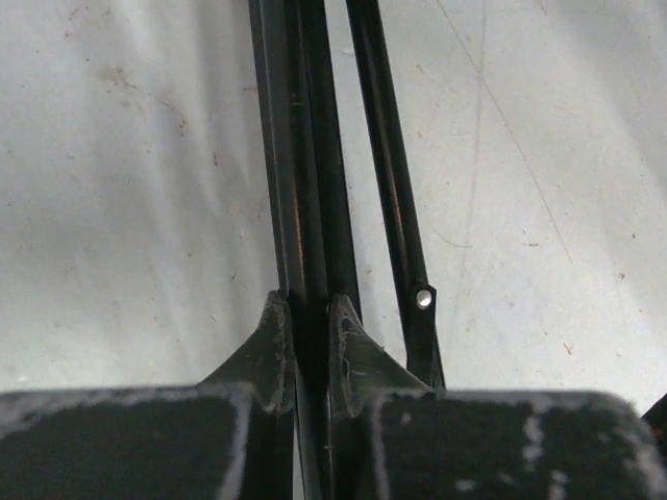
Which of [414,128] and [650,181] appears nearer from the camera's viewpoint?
[414,128]

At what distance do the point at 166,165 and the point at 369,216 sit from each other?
92 mm

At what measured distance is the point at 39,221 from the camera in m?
0.17

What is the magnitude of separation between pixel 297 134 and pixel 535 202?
0.15 meters

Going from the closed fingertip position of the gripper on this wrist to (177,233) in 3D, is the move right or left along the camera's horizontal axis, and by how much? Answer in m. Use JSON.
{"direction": "left", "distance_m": 0.059}

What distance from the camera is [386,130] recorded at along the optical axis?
0.536ft

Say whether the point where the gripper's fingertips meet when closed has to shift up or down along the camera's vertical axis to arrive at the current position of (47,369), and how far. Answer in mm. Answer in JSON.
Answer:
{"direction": "down", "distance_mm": 25}

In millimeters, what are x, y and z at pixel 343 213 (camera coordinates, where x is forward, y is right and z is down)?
(155, 3, -13)

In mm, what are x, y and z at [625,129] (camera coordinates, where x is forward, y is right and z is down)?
(275, 179, -74)

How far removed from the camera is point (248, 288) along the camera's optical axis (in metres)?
0.19

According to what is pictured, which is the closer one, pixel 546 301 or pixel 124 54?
pixel 124 54

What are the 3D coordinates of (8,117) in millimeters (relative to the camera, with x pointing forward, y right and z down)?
(167, -124, -51)

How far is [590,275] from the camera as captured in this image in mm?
250

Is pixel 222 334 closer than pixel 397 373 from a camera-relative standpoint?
No

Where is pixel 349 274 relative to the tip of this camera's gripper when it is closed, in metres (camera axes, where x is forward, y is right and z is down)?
(0.004, 0.010, -0.010)

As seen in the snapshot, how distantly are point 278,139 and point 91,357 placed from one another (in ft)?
0.35

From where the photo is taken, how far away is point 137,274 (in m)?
0.17

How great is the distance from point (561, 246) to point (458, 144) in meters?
0.08

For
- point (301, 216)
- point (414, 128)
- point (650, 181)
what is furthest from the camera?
point (650, 181)

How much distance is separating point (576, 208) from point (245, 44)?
19.7 centimetres

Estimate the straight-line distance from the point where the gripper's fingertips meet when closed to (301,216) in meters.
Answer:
0.03

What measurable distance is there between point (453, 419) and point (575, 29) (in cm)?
31.4

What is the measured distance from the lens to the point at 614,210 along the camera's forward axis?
0.26m

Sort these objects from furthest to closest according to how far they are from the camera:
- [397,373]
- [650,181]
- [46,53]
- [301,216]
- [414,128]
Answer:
[650,181] > [414,128] > [46,53] > [301,216] > [397,373]

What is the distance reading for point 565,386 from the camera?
0.768 feet

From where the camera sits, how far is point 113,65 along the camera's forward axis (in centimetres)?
18.2

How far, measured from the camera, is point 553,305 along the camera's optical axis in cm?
23.9
